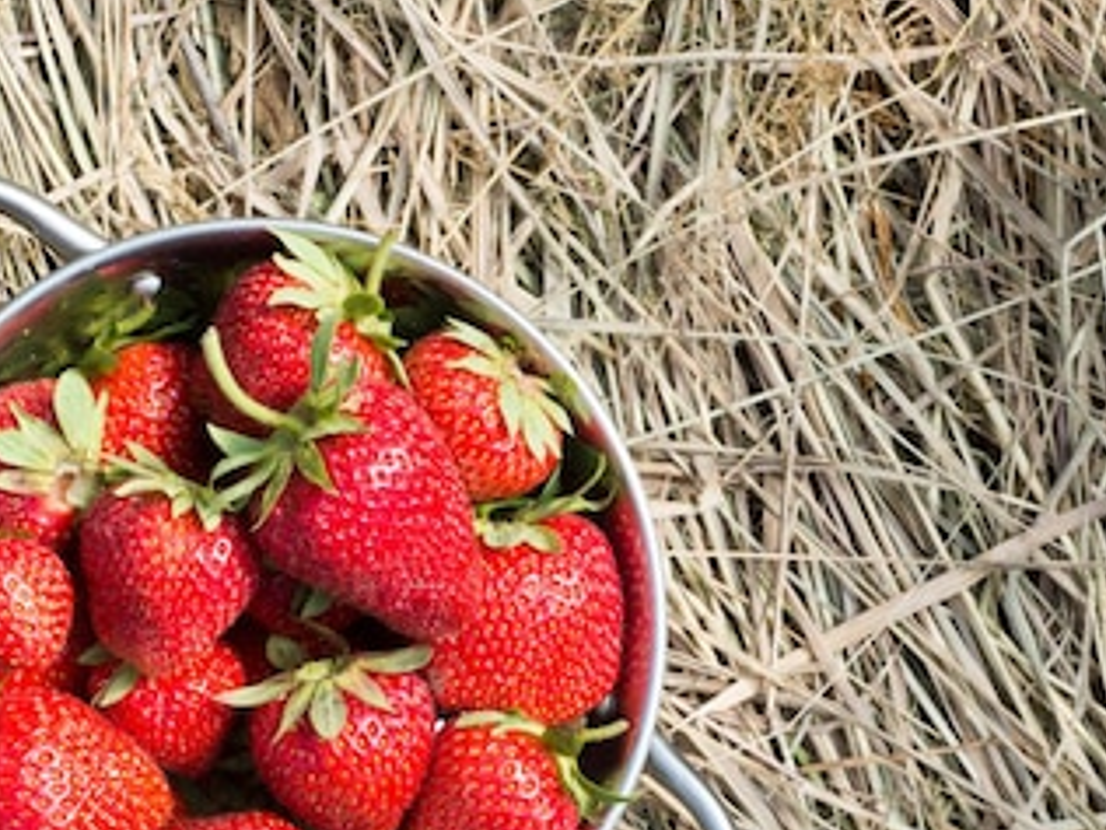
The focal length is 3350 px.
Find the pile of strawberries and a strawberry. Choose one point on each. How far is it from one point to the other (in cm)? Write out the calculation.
Pile of strawberries: at (267, 628), depth ≈ 55.7 cm
Strawberry: at (355, 499), depth ≈ 52.3 cm
Offset across the image ≈ 2.5 cm
Depth offset = 55.7 − 52.3 = 3.4 cm
Distance = √(offset across the image² + depth offset²) = √(2.5² + 3.4²) = 4.2 cm
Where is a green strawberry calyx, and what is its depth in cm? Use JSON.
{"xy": [323, 684], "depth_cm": 54.0}
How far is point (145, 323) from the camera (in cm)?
56.6
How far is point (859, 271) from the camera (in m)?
0.646
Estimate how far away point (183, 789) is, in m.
0.567
